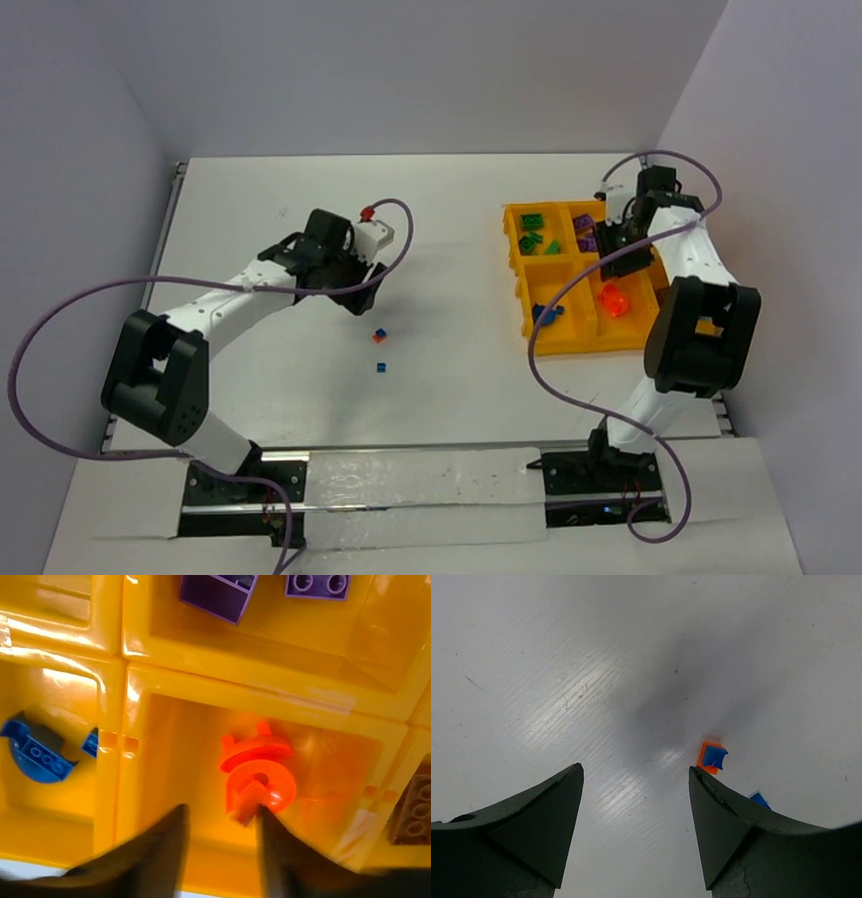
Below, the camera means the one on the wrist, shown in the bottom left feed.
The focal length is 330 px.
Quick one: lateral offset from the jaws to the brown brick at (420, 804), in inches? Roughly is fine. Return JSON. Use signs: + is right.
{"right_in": 5}
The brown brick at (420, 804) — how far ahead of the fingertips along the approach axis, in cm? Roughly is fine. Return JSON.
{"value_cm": 5}
